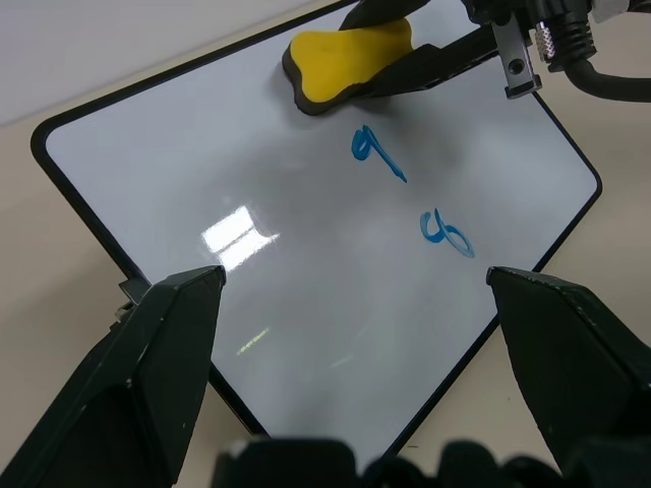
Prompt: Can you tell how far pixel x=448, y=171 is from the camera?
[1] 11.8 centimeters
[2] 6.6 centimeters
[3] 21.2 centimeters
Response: [3]

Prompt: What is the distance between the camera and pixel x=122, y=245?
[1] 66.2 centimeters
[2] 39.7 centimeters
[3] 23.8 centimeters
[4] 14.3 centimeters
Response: [4]

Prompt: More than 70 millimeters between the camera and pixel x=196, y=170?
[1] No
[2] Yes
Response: [2]

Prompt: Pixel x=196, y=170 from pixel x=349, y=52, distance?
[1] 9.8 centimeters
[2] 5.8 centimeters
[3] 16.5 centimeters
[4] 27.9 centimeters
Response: [1]

